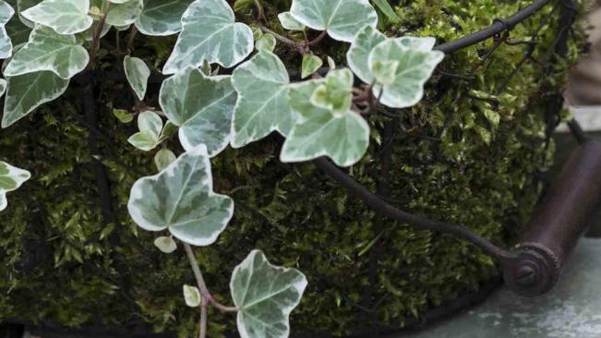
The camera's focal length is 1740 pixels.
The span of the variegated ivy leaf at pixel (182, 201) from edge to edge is 3.2 centimeters.
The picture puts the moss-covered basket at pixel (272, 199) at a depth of 55.3 centimeters.
